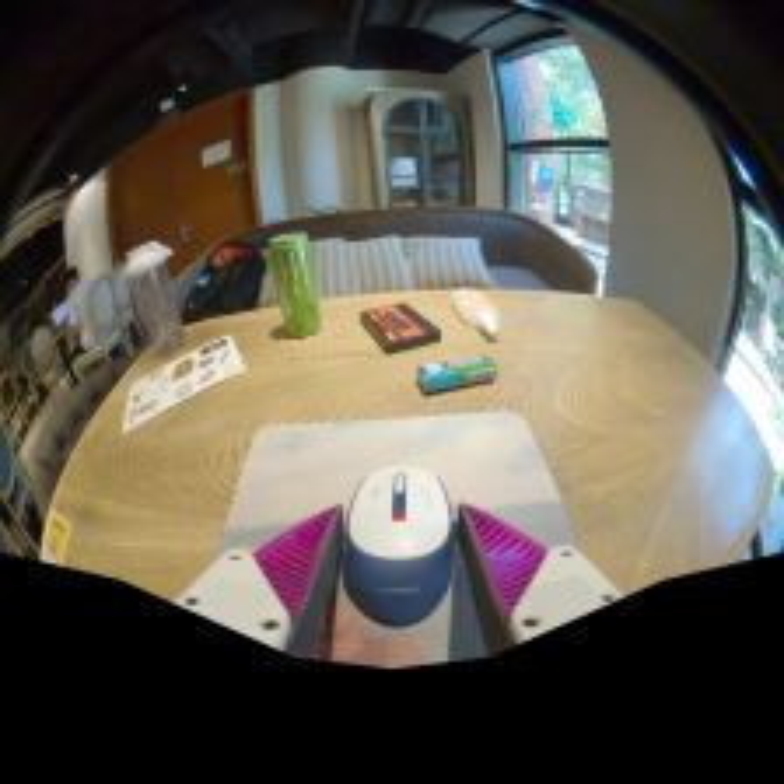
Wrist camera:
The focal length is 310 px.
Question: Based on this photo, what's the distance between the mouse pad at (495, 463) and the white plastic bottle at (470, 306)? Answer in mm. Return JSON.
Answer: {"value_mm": 288}

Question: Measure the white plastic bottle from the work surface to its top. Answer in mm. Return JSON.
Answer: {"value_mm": 21}

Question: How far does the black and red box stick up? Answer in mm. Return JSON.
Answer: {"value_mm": 15}

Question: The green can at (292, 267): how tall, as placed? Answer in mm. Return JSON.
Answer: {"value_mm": 141}

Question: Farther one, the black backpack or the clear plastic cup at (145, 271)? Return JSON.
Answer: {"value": "black backpack"}

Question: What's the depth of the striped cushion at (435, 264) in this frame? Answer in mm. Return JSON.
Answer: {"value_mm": 1171}

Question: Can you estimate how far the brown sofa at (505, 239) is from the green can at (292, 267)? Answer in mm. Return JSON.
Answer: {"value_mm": 1281}

